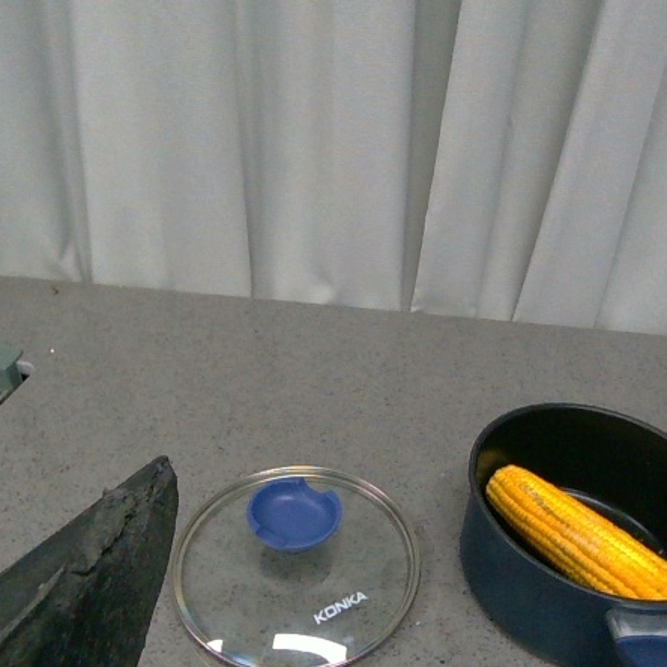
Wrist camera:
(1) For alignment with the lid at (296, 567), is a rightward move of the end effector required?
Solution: no
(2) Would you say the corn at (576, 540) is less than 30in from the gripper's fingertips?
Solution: yes
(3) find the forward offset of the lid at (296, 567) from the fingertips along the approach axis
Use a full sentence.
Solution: In the gripper's forward direction, the gap from the tips to the lid at (296, 567) measures 8.4in.
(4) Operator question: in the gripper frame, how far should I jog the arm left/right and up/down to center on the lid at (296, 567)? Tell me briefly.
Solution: Go 2.3in left and 10.2in down.
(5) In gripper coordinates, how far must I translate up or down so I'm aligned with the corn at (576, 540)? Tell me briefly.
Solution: Move 8.4in down.
